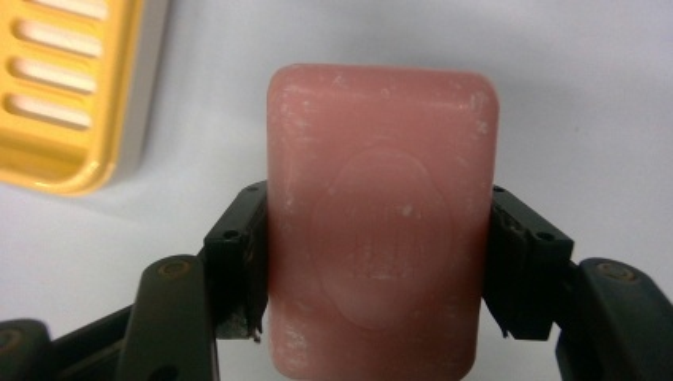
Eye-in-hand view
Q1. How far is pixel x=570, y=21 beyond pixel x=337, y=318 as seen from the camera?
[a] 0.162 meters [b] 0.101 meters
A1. [b] 0.101 meters

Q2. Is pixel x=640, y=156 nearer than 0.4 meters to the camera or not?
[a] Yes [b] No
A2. [a] Yes

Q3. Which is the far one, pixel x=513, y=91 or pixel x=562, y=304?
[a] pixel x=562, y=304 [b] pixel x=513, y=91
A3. [b] pixel x=513, y=91

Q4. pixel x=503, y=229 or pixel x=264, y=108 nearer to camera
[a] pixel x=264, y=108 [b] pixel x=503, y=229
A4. [b] pixel x=503, y=229

